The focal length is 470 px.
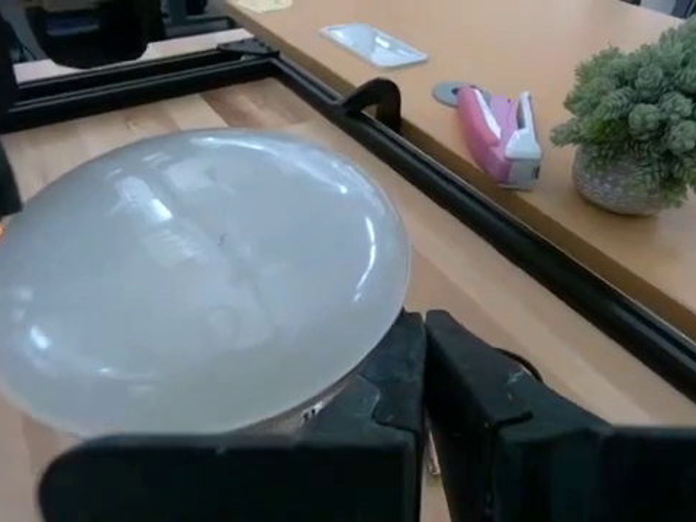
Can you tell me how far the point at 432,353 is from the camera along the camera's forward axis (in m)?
0.09

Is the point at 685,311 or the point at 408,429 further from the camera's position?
the point at 685,311

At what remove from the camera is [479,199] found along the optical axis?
1.218 ft

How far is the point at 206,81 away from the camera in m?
0.55

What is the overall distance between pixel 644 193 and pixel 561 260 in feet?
0.31

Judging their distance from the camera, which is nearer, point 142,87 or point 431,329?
point 431,329

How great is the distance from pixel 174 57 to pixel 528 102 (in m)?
0.41

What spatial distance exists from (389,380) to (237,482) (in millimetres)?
39

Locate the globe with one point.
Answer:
(193,276)

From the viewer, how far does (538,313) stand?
308 mm

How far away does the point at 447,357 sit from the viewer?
0.08 meters

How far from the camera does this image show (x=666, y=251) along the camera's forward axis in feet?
1.19

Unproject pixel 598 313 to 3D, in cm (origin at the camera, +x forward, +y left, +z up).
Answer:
(29.7, -16.2, -3.4)

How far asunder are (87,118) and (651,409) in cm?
55.1

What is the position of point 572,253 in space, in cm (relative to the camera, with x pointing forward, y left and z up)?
(38.1, -18.6, 0.7)

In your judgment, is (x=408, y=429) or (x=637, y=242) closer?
(x=408, y=429)

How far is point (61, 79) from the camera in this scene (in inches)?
20.24

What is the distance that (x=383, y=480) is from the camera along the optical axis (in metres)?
0.04
